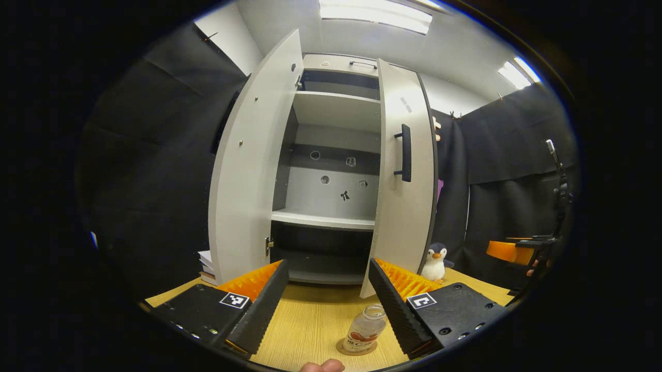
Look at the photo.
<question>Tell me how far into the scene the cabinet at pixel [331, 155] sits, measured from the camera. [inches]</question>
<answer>28.2</answer>
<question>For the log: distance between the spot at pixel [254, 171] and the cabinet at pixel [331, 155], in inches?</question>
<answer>18.2</answer>
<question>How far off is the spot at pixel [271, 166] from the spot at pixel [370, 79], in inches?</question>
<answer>21.4</answer>
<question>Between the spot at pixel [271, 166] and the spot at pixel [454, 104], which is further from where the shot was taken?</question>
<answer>spot at pixel [454, 104]</answer>
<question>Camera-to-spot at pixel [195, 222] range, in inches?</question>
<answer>26.5</answer>
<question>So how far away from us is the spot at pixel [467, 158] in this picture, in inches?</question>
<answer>36.1</answer>
